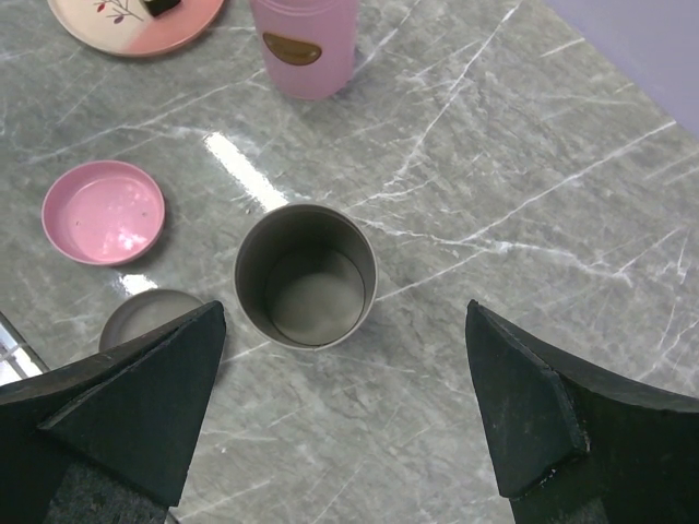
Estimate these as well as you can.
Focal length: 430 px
(1) How far am I from the grey lid near 147,317, measured at the fingertips, in millimeters? Digits only.
Solution: 353
